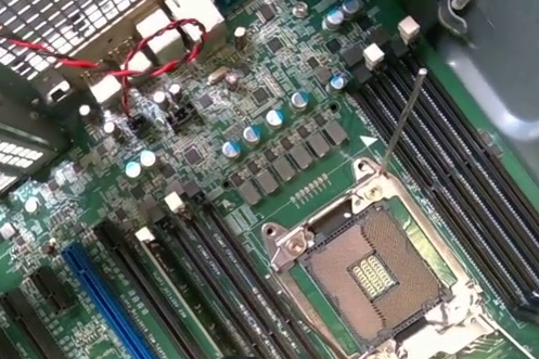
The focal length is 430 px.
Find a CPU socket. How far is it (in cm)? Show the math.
Location: (373, 278)
Edges: (310, 325), (441, 234)
Apparent span = √((441 - 310)² + (325 - 234)²) = 160 px
Actual span ≈ 7.8 cm
Distance from the camera = focal length × actual span / apparent span = 430 × 7.8 / 160 = 21.0 cm
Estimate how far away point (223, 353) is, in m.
0.214
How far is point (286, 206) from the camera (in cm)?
21.6
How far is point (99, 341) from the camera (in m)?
0.222
